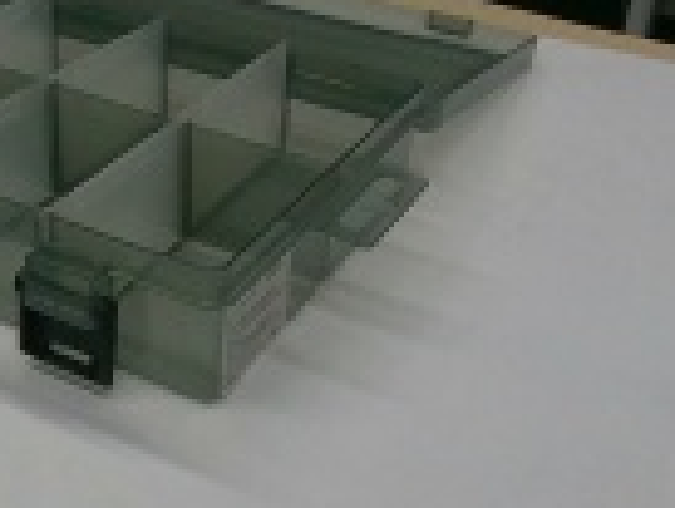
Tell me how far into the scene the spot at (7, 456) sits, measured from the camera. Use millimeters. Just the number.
242

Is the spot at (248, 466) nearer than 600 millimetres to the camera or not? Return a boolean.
true

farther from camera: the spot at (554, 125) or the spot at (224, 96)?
spot at (554, 125)

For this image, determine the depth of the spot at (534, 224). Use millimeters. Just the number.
358

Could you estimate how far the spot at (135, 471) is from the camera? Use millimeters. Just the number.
243

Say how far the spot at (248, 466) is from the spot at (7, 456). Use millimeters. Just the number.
56

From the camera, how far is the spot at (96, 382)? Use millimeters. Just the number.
260

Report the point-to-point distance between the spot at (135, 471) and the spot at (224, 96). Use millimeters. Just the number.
127

